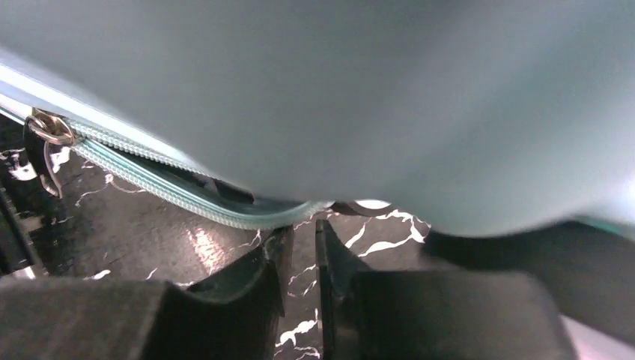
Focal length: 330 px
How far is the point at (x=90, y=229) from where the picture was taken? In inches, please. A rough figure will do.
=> 9 inches.
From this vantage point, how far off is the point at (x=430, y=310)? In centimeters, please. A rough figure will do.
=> 3 centimeters.
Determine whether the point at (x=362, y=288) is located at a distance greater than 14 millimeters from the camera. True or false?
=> True.
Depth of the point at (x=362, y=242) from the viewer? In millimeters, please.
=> 260 millimeters.
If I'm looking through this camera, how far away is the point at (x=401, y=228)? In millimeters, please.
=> 265 millimeters.
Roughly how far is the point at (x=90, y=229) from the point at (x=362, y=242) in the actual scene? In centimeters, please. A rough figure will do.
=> 20 centimeters.
